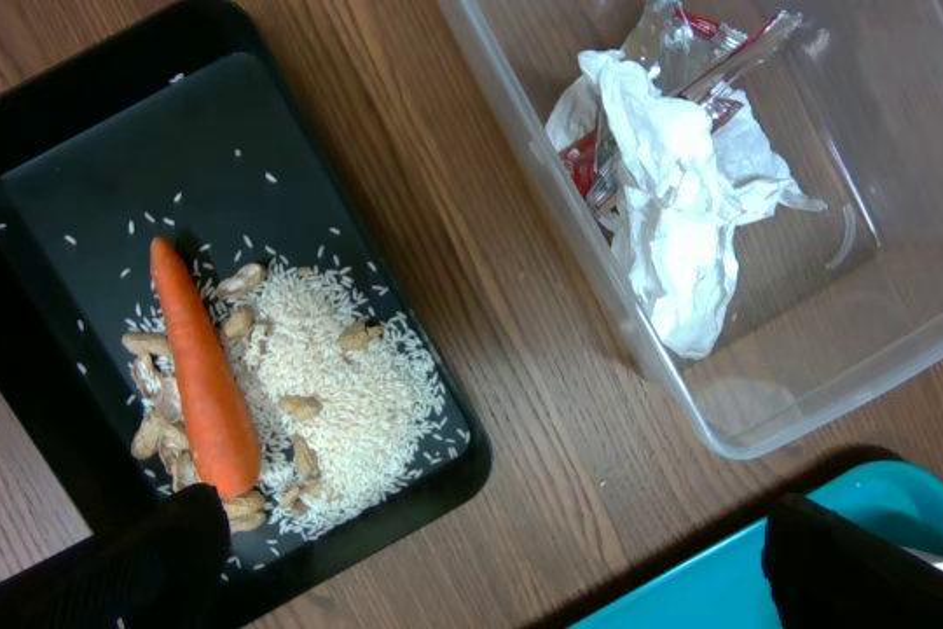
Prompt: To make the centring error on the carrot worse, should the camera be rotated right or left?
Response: Right

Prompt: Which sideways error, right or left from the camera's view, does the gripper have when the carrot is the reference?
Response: Right

